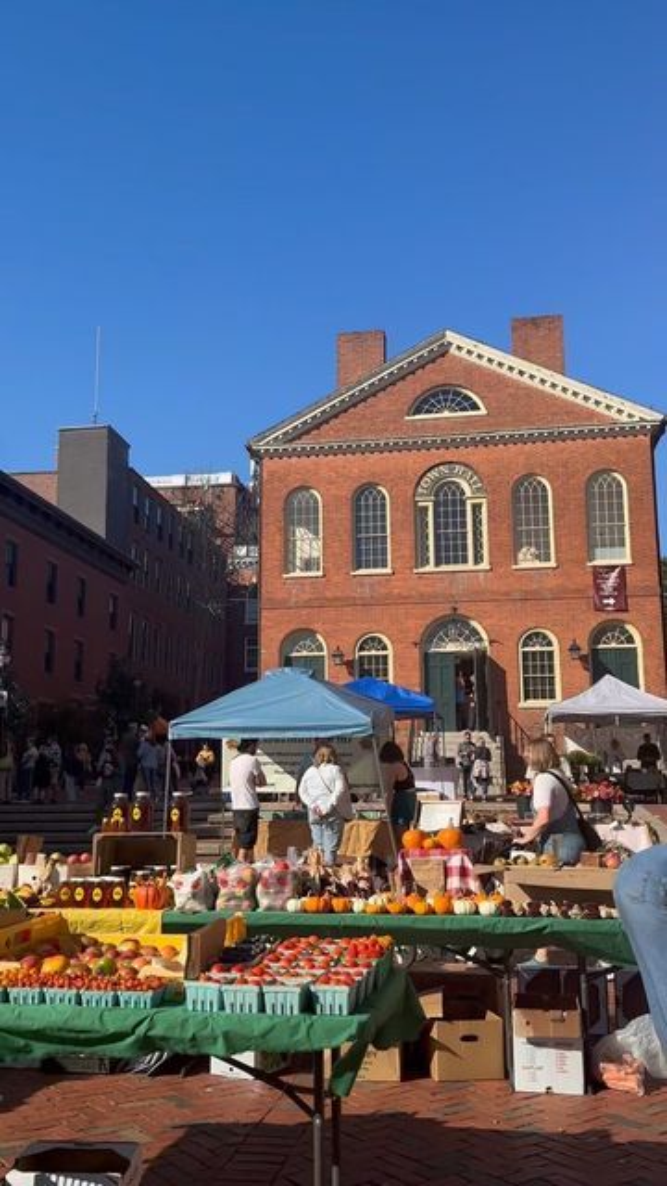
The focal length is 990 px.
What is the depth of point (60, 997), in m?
4.055
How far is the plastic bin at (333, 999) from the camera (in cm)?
381.2
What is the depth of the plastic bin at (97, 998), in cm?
399.2
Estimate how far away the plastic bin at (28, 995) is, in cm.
406.6
